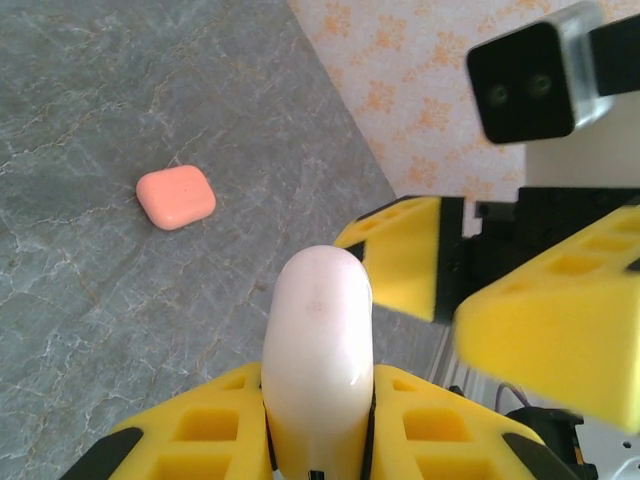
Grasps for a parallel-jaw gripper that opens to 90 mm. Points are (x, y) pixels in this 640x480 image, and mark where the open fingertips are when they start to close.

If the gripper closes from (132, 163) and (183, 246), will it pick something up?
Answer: Yes

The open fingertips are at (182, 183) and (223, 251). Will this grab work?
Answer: No

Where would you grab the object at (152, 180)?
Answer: [[153, 163], [192, 238]]

